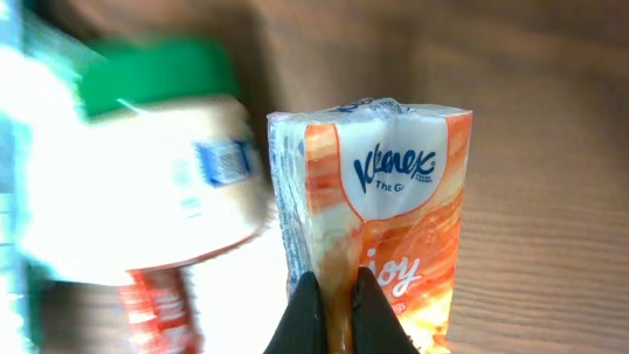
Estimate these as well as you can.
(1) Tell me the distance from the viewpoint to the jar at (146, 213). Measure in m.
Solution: about 0.141 m
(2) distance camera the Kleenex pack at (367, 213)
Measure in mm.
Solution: about 85 mm
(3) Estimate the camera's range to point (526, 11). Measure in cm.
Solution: about 18.6 cm
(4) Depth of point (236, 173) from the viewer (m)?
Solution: about 0.151 m
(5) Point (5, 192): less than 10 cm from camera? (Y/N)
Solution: N
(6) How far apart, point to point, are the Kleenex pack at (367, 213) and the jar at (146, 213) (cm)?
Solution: about 9.3 cm
